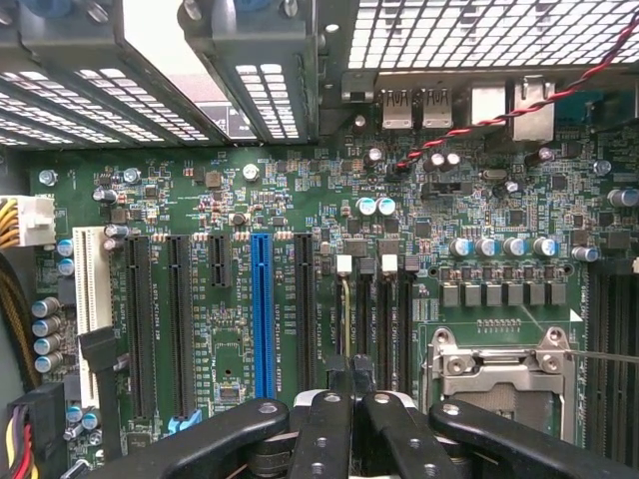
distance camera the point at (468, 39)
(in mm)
129 mm

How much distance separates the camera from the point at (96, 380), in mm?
177 mm

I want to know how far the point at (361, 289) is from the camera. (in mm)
192 mm

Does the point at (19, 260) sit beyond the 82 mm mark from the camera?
Yes

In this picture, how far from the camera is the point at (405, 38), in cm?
13 cm

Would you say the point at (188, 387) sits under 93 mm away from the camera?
No

